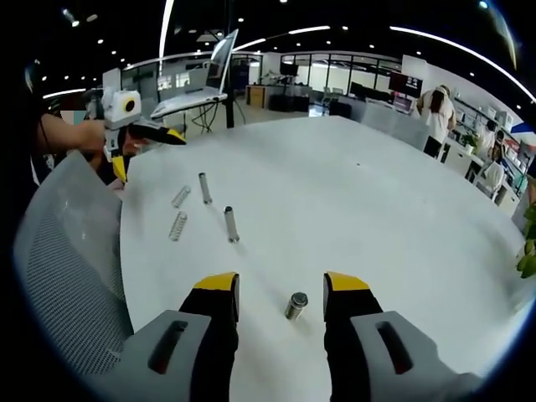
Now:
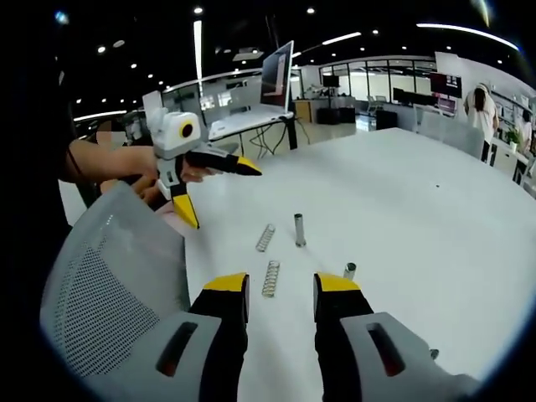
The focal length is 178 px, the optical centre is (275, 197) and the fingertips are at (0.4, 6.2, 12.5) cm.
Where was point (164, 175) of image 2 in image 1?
[109, 142]
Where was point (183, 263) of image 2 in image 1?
[119, 222]
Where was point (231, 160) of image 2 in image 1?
[163, 131]
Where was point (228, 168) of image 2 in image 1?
[160, 139]
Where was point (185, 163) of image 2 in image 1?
[128, 135]
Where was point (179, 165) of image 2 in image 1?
[122, 136]
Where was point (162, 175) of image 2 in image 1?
[107, 142]
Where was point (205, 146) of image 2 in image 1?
[144, 119]
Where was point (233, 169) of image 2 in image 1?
[164, 140]
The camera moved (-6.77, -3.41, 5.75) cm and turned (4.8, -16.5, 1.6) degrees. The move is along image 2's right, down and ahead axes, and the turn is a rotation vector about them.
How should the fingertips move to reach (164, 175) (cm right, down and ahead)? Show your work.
In image 1: (109, 142)
Lens distortion: too large to triangulate
Depth ≈ 21.8 cm
Right of the camera ≈ -16.0 cm
Down from the camera ≈ -3.2 cm
Offset = (right, down, depth) - fingertips = (-16.0, -3.2, 21.8) - (0.4, 6.2, 12.5) = (-16.4, -9.4, 9.3) cm
Between the fingers? no
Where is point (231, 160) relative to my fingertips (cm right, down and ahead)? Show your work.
In image 1: (163, 131)
Lens distortion: too large to triangulate
Depth ≈ 28.2 cm
Right of the camera ≈ -7.3 cm
Down from the camera ≈ -6.2 cm
Offset = (right, down, depth) - fingertips = (-7.3, -6.2, 28.2) - (0.4, 6.2, 12.5) = (-7.7, -12.4, 15.7) cm
Between the fingers? no
